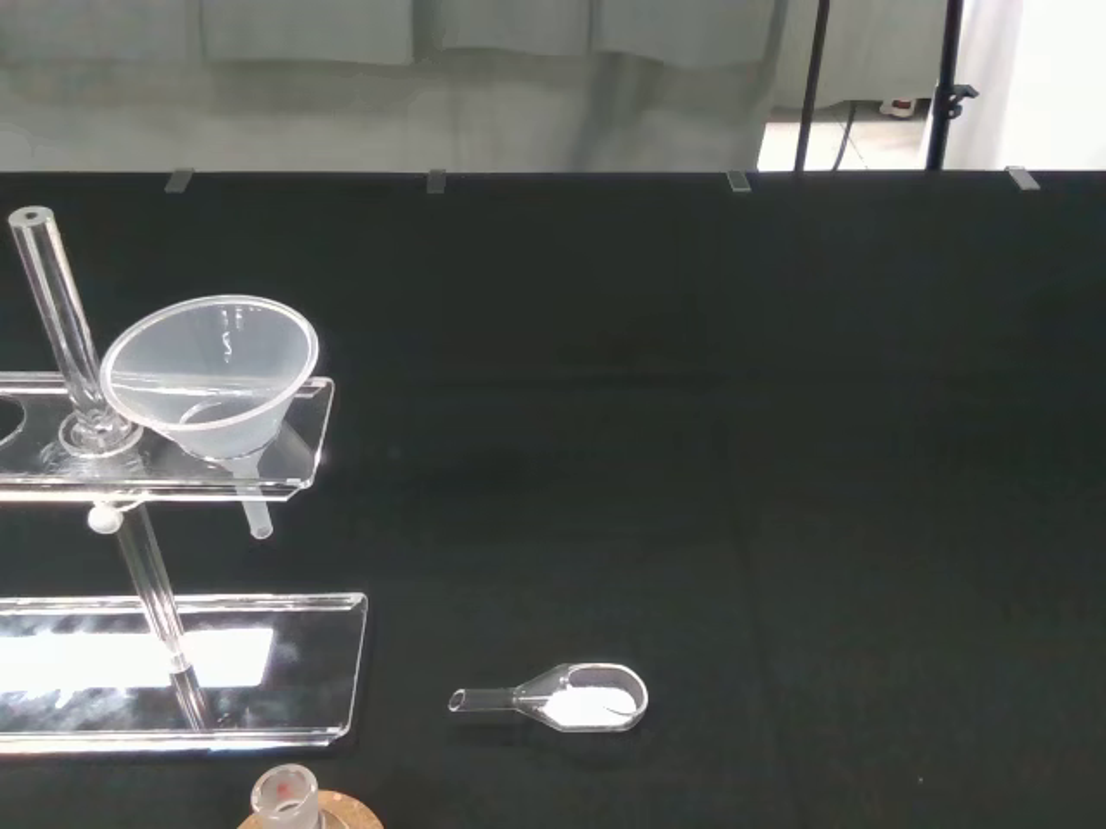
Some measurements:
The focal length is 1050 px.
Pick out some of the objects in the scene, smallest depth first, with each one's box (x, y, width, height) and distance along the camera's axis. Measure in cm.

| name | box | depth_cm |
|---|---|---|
| clear plastic funnel | [100, 295, 218, 242] | 49.4 |
| clear glass scoop | [449, 663, 199, 69] | 57.5 |
| clear acrylic stand | [0, 207, 368, 548] | 59.0 |

